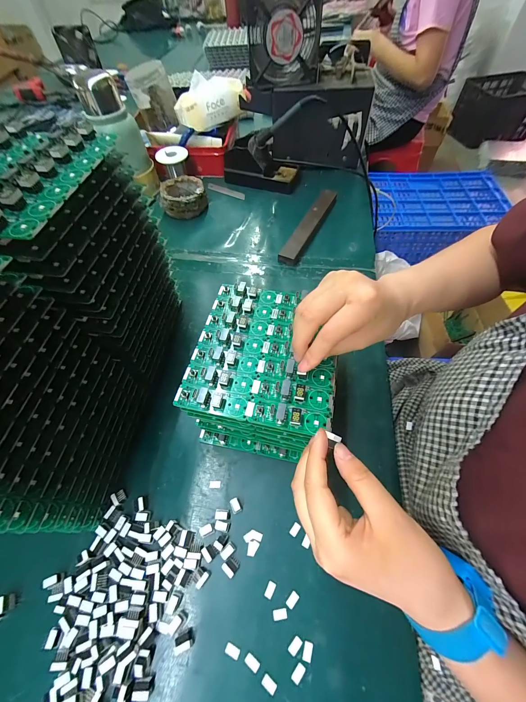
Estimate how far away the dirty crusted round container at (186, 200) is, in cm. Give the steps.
Edges: (159, 197), (207, 197)
Physical size ~ 9.6 cm
Apparent size = 207 - 159 = 48 px
Focal length ~ 270 px
Distance from the camera = focal length * physical size / apparent size = 270 * 9.6 / 48 = 54.0 cm
